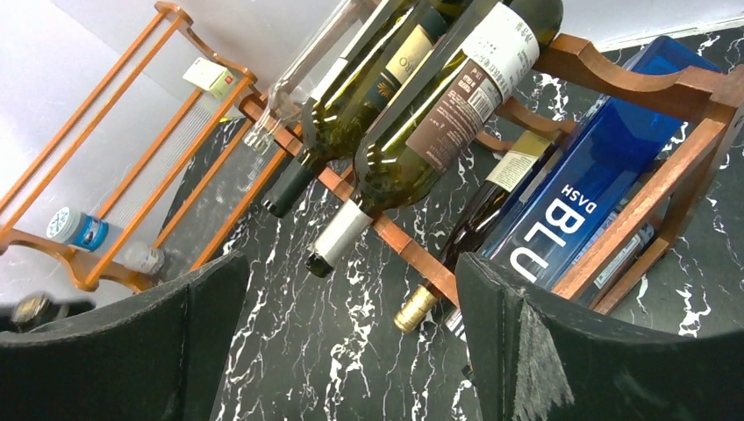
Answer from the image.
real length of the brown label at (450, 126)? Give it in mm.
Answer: 77 mm
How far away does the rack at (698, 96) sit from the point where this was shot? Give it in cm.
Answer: 23.8 cm
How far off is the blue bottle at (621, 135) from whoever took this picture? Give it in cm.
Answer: 31.7 cm
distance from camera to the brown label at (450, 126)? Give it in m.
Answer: 0.287 m
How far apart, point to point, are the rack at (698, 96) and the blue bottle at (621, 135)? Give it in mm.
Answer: 79 mm
